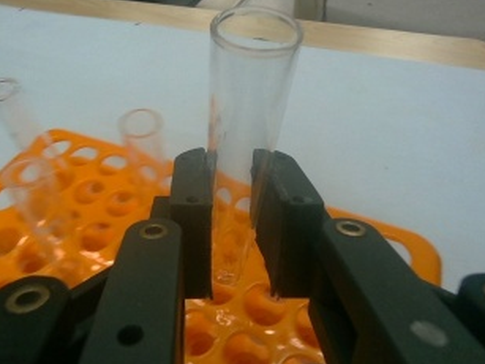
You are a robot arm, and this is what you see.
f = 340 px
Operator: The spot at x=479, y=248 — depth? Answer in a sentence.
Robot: The spot at x=479, y=248 sits about 218 mm away.
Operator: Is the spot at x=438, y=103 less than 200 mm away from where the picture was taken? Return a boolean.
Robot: false
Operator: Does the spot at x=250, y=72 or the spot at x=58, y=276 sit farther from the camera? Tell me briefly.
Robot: Farther: the spot at x=58, y=276
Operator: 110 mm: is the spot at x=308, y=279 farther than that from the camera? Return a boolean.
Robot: false
